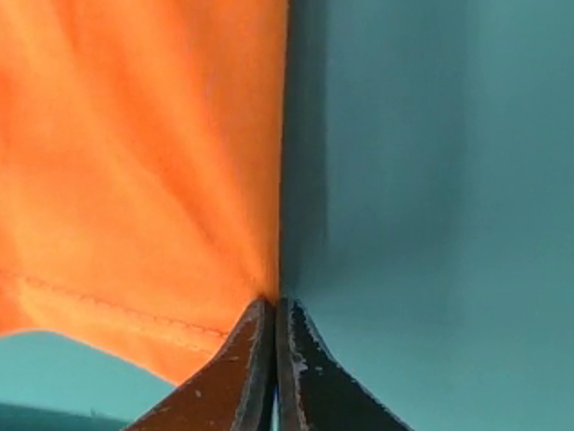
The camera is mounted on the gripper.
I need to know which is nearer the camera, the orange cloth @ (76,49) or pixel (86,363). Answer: The orange cloth @ (76,49).
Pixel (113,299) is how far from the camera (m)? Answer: 0.16 m.
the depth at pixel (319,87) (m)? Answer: 0.13 m.
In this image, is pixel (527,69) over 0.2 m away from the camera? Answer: No.
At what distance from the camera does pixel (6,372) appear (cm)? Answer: 19 cm.
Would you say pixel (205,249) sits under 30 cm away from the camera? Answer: Yes.
